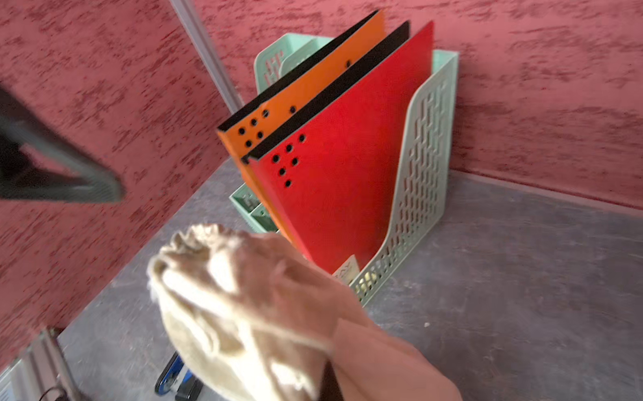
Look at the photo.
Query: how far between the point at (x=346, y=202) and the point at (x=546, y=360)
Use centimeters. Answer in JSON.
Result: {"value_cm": 31.1}
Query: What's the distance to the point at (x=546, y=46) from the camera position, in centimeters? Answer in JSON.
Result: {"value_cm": 37.3}
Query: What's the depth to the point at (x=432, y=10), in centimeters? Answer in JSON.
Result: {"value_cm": 41.0}
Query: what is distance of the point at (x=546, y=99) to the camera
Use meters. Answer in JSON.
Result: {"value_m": 0.415}
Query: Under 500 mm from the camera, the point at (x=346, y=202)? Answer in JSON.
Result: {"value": true}
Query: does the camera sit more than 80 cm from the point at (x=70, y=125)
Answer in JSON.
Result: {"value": false}
